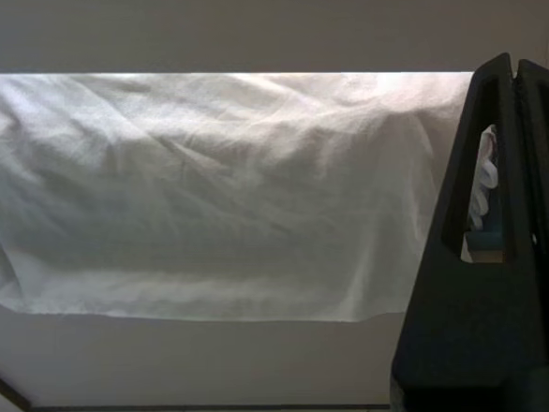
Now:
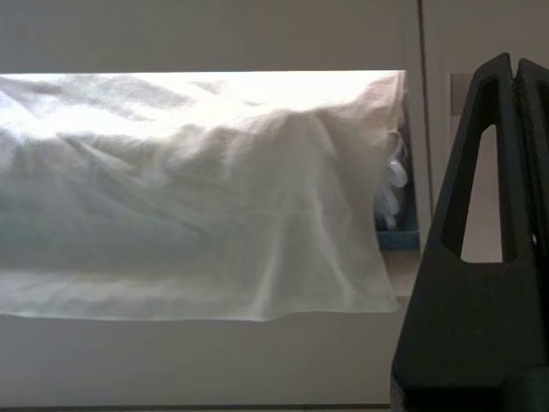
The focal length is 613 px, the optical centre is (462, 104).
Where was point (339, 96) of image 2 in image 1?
[438, 97]
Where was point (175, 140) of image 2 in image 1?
[269, 140]
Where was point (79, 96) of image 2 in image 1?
[167, 95]
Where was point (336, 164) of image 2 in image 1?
[433, 164]
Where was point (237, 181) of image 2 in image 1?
[331, 181]
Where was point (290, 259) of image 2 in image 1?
[382, 260]
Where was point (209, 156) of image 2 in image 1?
[304, 156]
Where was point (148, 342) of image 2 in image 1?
[227, 342]
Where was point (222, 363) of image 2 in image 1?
[297, 363]
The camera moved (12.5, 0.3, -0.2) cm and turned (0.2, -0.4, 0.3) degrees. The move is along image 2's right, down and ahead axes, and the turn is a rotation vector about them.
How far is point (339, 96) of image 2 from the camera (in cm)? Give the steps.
Match in image 1: (438, 97)
Lens distortion: small
Corrected for the turn = (438, 97) rotated by (-0.2, 0.4, -0.3) degrees = (442, 99)
Parallax in x = 442 − 339 = 103 px
Pixels from centre = 442 − 462 = -20 px
Depth = (focal length × move right − pixels from centre × move ahead) ÷ parallax = (613 × 12.5 − (-20) × (-0.2)) ÷ 103 = (7662.5 − 4) ÷ 103 = 7658.5 ÷ 103 = 74.4 cm
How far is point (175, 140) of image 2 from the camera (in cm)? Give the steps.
Match in image 1: (269, 140)
Lens distortion: small
Corrected for the turn = (269, 140) rotated by (-0.2, 0.4, -0.3) degrees = (274, 143)
Parallax in x = 274 − 175 = 99 px
Pixels from centre = 274 − 462 = -188 px
Depth = (focal length × move right − pixels from centre × move ahead) ÷ parallax = (613 × 12.5 − (-188) × (-0.2)) ÷ 99 = (7662.5 − 37.6) ÷ 99 = 7624.9 ÷ 99 = 77.0 cm
